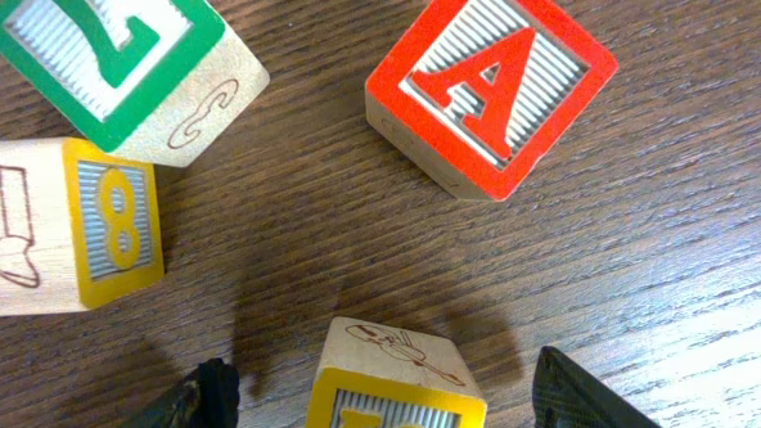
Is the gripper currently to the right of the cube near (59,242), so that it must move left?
yes
